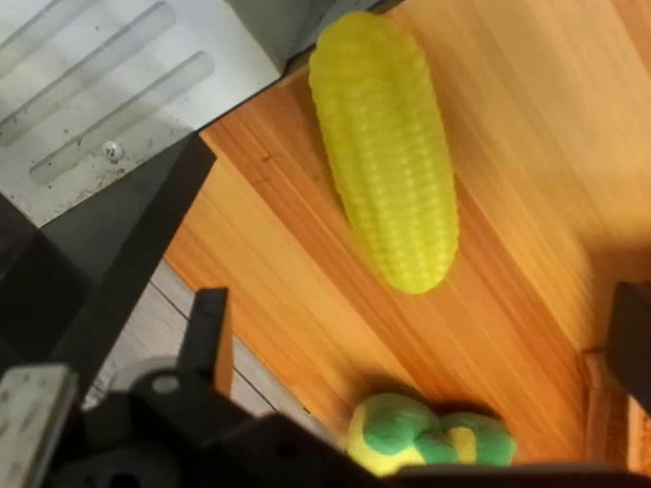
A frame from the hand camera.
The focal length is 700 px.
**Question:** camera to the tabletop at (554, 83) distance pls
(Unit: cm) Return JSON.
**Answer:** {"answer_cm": 20.1}

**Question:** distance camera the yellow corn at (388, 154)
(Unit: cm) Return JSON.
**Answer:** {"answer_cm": 18.7}

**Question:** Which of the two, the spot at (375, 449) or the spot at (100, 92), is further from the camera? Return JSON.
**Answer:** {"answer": "spot at (375, 449)"}

